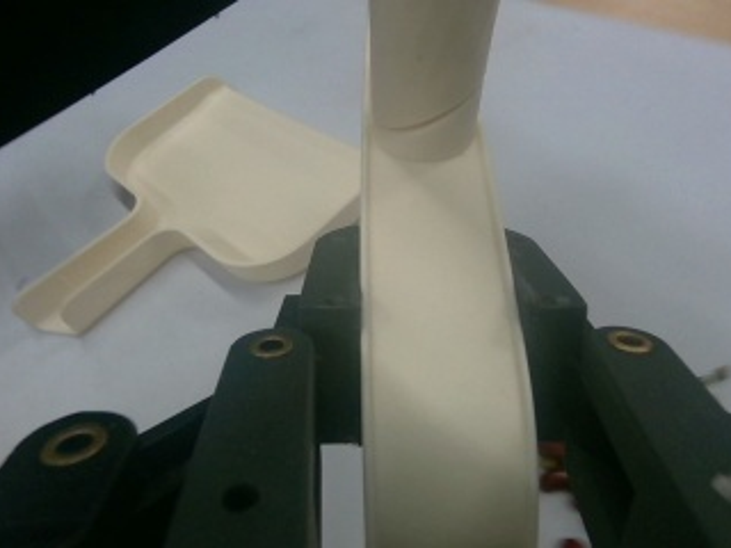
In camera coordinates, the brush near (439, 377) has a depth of 7.4 centimeters.
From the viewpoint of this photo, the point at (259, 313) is 23.7 centimeters away.
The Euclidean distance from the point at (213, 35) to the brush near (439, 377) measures 41.8 centimeters.
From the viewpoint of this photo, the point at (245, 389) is 6.5 centimeters away.
